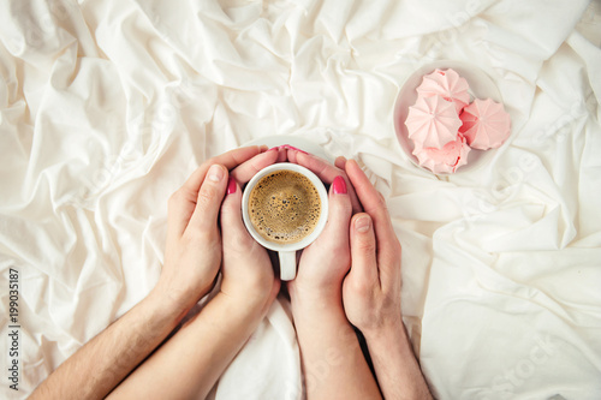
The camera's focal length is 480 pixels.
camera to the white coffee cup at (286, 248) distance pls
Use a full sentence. The distance between the camera and the white coffee cup at (286, 248) comes out to 43 centimeters.
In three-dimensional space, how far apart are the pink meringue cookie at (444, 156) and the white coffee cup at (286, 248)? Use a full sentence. The real-world distance between the pink meringue cookie at (444, 156) and the white coffee cup at (286, 248) is approximately 18 centimeters.
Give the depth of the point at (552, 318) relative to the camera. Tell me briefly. The depth of the point at (552, 318) is 45 centimeters.
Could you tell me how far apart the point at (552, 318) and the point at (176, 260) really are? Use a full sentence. The distance separating the point at (552, 318) and the point at (176, 260) is roughly 36 centimeters.
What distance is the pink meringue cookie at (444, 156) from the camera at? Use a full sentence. The pink meringue cookie at (444, 156) sits 47 centimeters from the camera.
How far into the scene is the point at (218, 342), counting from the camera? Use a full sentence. From the lens, the point at (218, 342) is about 45 centimeters away.
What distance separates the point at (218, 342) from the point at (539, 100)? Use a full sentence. Measured point to point, the point at (218, 342) and the point at (539, 100) are 40 centimeters apart.
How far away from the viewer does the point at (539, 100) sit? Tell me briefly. The point at (539, 100) is at a depth of 49 centimeters.
